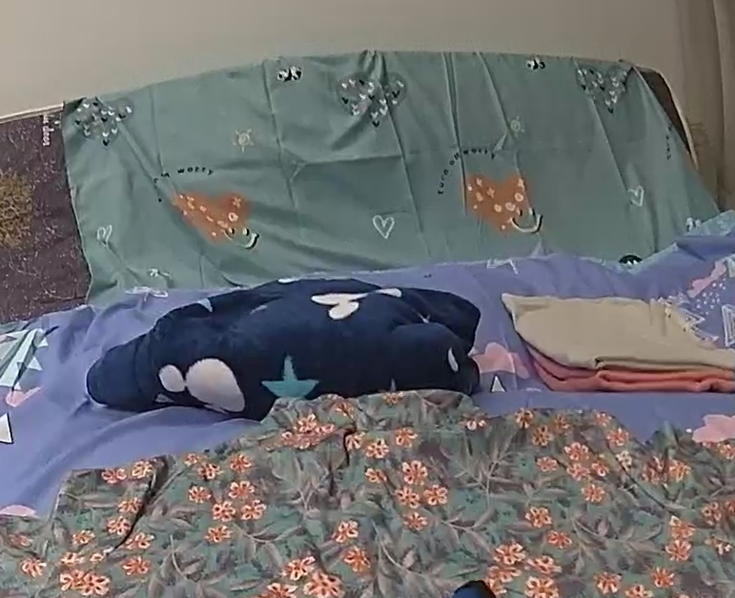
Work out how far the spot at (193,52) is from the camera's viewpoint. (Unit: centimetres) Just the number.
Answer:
126.3
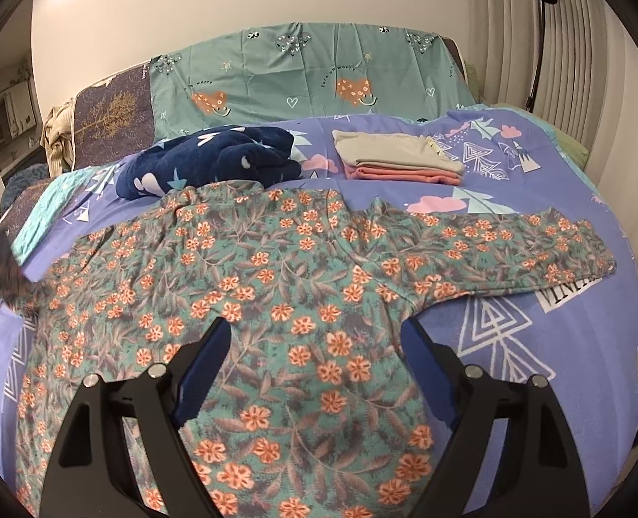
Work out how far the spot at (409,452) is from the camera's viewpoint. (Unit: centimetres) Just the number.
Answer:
11.3
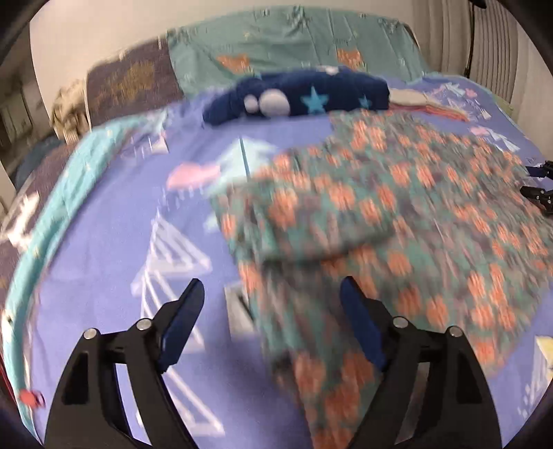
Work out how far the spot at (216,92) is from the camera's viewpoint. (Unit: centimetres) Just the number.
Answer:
57.0
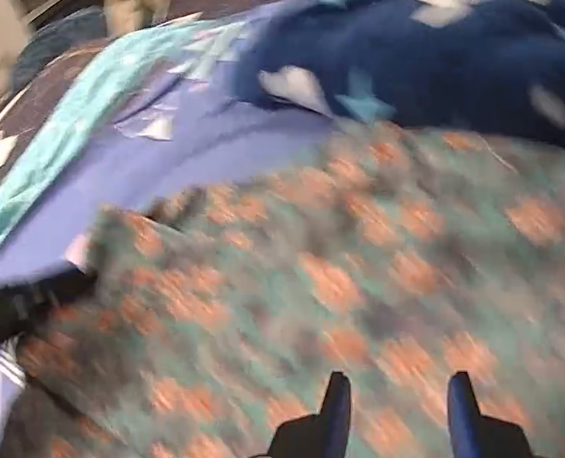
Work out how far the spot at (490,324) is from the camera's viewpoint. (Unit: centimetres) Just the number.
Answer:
16.5
